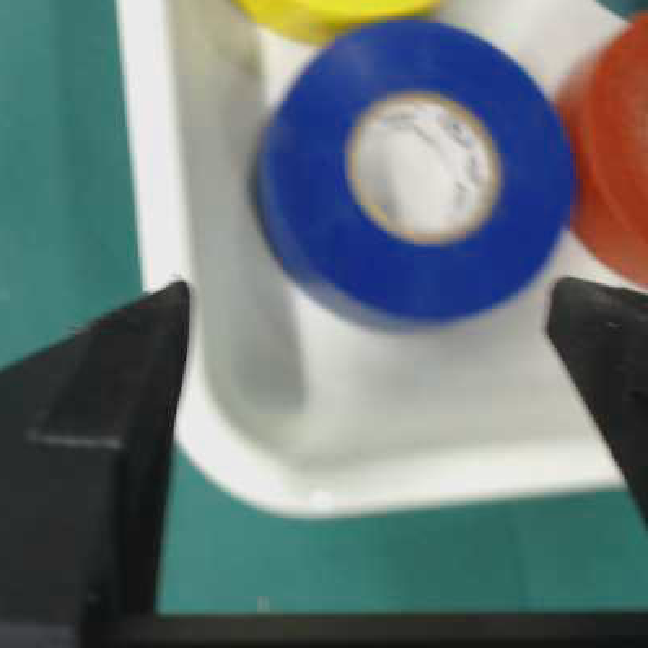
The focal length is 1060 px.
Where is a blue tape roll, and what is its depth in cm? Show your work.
Position in the image: (372, 274)
Opposite edges: (331, 306), (500, 52)
Apparent size = √((500 − 331)² + (306 − 52)²) = 305 px
Real size ≈ 7.5 cm
Depth = focal length × real size / apparent size = 1060 × 7.5 / 305 = 26.1 cm
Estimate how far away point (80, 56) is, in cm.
26.6
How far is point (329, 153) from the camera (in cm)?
24.5
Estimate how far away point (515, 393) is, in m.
0.260
